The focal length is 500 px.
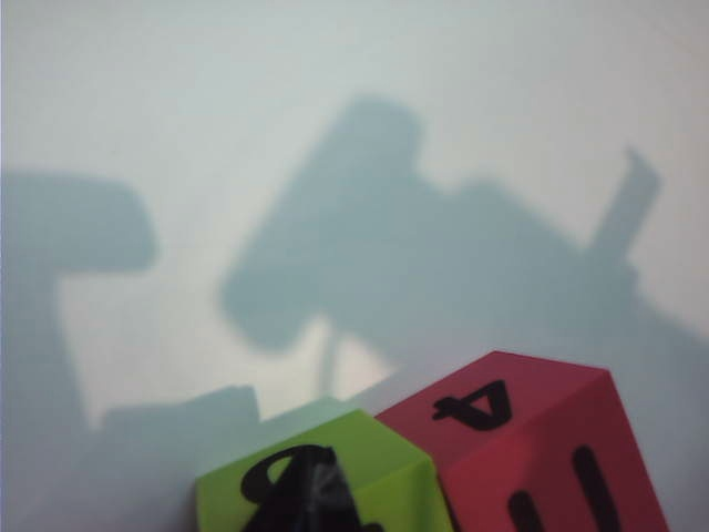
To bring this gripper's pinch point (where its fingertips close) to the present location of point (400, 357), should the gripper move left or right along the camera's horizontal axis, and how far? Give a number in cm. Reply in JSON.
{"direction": "right", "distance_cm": 2.1}

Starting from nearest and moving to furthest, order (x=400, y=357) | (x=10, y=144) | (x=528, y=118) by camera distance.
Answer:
(x=10, y=144) → (x=400, y=357) → (x=528, y=118)

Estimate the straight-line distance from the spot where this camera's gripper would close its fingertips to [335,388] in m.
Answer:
0.06

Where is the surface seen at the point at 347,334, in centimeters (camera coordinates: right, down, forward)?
(-0.5, 2.1, 15.5)

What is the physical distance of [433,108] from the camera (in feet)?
0.55

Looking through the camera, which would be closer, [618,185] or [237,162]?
[237,162]

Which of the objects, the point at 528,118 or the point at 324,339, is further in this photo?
the point at 528,118

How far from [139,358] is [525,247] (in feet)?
0.42

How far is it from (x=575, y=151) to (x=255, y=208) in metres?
0.12

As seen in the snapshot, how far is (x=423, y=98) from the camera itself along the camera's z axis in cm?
16.7

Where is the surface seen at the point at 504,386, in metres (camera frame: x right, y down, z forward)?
(0.040, 0.033, 0.142)

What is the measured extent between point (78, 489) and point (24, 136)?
3.59 inches

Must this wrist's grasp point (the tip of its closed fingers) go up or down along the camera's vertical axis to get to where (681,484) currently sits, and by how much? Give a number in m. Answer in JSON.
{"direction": "down", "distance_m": 0.046}

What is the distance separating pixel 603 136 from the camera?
0.626ft

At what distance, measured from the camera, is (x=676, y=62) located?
205 mm

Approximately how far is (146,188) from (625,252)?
0.17m

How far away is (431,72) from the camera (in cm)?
16.8

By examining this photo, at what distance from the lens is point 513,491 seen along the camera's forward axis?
0.382ft

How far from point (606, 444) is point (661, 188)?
11.9cm

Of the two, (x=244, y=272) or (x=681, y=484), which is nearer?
(x=244, y=272)

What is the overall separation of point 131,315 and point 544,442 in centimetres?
11.0

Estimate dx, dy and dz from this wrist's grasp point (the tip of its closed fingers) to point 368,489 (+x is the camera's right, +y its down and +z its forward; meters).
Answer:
(0.010, 0.008, 0.010)

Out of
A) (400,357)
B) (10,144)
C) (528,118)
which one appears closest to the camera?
(10,144)

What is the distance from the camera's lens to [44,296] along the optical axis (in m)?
0.13

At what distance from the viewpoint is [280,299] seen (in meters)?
0.15

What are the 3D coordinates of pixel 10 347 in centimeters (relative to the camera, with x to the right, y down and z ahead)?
(-8.8, 2.0, 12.6)

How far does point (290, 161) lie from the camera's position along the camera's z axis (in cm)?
15.1
